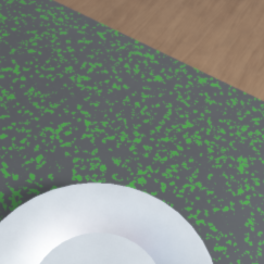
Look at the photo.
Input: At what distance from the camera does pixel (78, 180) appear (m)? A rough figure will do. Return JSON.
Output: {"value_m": 0.34}
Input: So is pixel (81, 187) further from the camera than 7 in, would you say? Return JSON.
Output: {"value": true}
